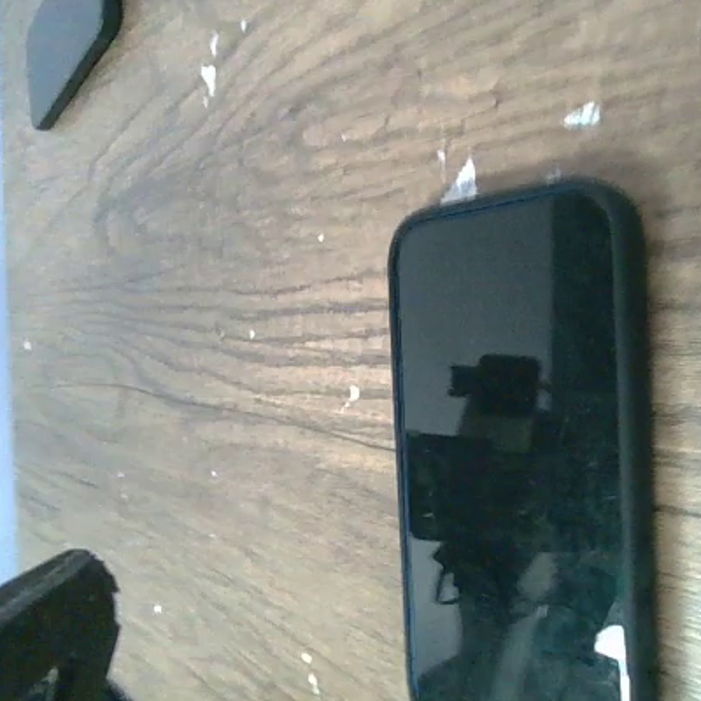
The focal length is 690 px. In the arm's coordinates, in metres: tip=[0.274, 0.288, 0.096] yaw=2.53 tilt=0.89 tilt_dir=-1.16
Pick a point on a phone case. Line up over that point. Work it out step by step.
Phone case: at (631, 507)
Going straight down, the gripper lands at: (692, 501)
Gap right in the picture ≈ -0.009 m
Gap up in the picture ≈ -0.001 m
Picture right, in the arm's axes = (cos(yaw), sin(yaw)) = (cos(2.53), sin(2.53)) = (-0.819, 0.574)
Picture up, in the arm's axes = (-sin(yaw), cos(yaw)) = (-0.574, -0.819)
Move = gap right · picture right + gap up · picture up = -0.009 · (-0.819, 0.574) + (-0.001) · (-0.574, -0.819) = (0.008, -0.004) m
Goal = tip + move = (0.274, 0.288) + (0.008, -0.004) = (0.282, 0.284) m
Length of the move = √(0.008² + (-0.004)²) = 0.009 m
Already lined up (within 0.02 m)? 0.009 < 0.02, so yes
